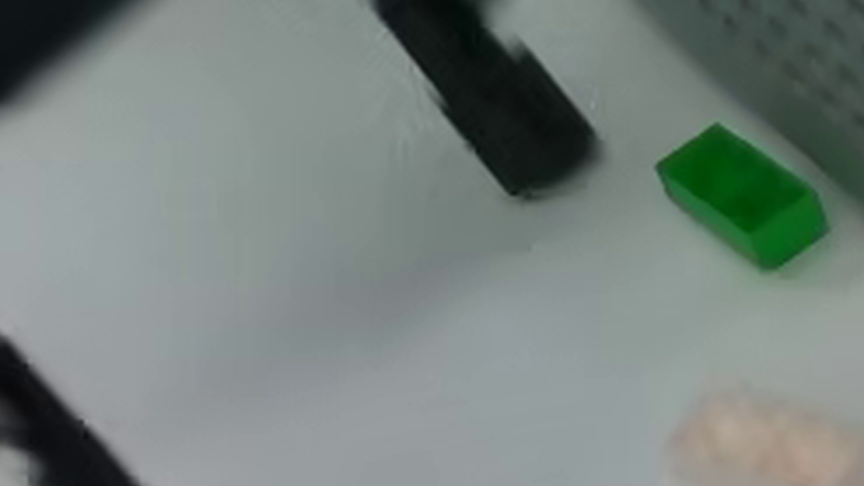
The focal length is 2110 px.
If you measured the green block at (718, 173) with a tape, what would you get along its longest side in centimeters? ~3.2 cm
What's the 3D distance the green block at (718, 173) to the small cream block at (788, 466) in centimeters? ~6.7 cm
